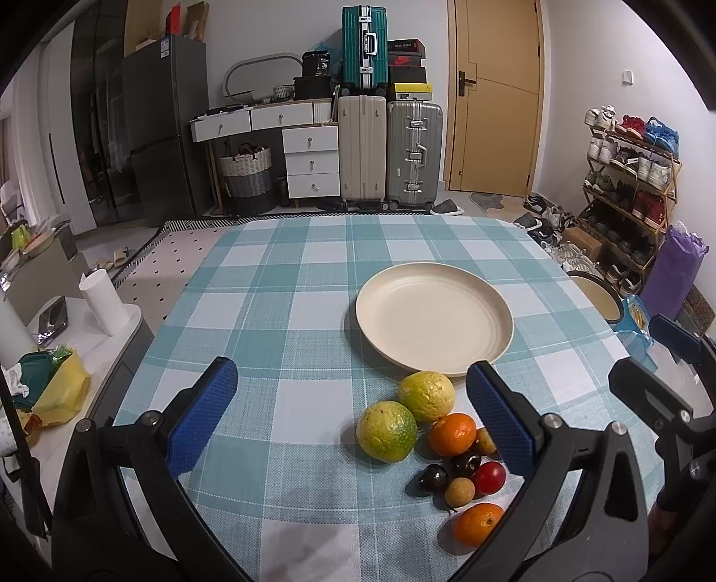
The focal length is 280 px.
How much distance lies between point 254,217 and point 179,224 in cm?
66.7

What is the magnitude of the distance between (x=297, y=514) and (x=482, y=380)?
194 millimetres

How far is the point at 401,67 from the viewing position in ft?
4.70

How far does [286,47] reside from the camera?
1521 millimetres

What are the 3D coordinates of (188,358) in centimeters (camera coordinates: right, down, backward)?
(-20.7, 9.8, -29.5)

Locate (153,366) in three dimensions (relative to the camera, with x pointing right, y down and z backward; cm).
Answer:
(-25.9, 11.2, -27.9)

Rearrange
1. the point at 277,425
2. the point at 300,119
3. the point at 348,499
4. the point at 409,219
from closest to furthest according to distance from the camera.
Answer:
1. the point at 348,499
2. the point at 277,425
3. the point at 409,219
4. the point at 300,119

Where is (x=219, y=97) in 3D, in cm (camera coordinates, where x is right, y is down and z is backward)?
(-110.3, -152.3, -172.7)

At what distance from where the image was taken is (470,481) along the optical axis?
16.7 centimetres

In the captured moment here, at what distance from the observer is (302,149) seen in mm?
1649

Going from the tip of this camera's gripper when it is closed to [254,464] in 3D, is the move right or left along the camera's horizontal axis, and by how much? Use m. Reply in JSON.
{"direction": "left", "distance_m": 0.087}

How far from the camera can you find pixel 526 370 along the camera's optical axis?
10.64 inches

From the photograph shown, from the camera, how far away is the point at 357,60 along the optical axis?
4.353 ft

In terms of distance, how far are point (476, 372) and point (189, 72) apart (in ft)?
7.73

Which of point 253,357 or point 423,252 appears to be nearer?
point 253,357

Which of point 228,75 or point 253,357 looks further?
point 228,75

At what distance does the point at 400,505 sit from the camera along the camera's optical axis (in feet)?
0.55

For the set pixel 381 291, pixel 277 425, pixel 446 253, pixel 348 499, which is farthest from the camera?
pixel 446 253

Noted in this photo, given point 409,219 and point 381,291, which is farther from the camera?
point 409,219

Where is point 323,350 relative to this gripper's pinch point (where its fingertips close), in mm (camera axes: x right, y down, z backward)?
(-32, 46, -183)

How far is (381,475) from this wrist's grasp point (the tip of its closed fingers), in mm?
149

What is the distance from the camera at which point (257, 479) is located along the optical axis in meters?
0.18

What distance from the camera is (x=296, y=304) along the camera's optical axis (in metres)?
0.38

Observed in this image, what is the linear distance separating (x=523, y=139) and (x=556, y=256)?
5.010 feet

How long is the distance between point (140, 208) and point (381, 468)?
276.9 cm

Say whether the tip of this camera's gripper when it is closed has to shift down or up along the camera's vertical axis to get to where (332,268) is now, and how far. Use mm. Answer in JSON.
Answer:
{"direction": "up", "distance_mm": 54}

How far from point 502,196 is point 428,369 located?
254.9 centimetres
